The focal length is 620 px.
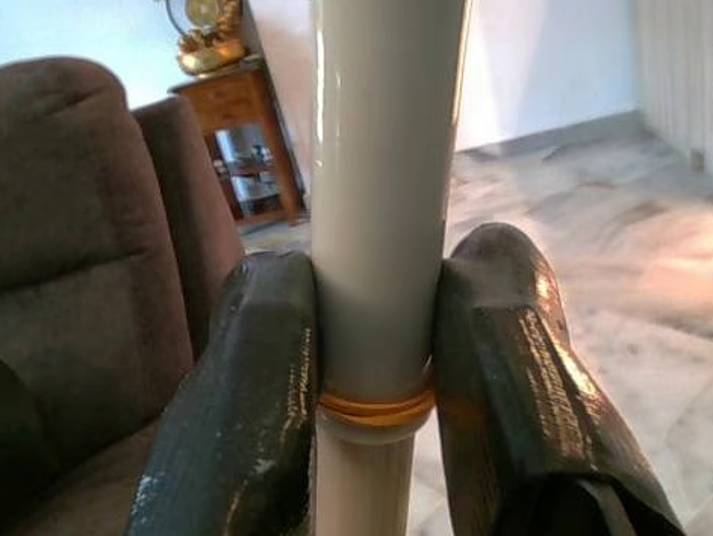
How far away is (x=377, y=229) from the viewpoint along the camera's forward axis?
8.3 cm

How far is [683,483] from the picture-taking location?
3.560 feet

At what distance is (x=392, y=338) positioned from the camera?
3.57 inches

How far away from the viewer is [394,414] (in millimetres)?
97

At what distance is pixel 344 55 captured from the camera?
7.5 centimetres

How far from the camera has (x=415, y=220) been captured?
8.5 cm

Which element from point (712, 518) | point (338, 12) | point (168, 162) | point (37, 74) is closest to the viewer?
point (338, 12)

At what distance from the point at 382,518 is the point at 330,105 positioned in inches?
3.10

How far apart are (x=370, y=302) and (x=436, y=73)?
0.032 meters

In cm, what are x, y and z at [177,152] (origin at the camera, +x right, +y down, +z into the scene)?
(-24.5, -16.0, 83.1)

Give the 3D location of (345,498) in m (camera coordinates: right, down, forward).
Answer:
(-0.002, 0.040, 0.107)

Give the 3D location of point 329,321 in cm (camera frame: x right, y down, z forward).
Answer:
(-0.4, 0.8, 8.9)

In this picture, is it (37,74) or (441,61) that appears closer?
(441,61)

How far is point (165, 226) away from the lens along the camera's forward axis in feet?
2.500

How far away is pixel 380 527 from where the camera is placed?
119mm

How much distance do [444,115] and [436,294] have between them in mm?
27

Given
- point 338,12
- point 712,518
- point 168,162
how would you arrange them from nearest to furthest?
point 338,12 < point 168,162 < point 712,518

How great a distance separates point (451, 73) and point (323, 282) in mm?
34

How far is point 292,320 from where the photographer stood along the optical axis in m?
0.074

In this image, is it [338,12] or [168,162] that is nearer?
[338,12]

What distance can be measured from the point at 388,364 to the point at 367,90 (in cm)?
4.0

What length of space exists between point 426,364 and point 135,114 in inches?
32.14
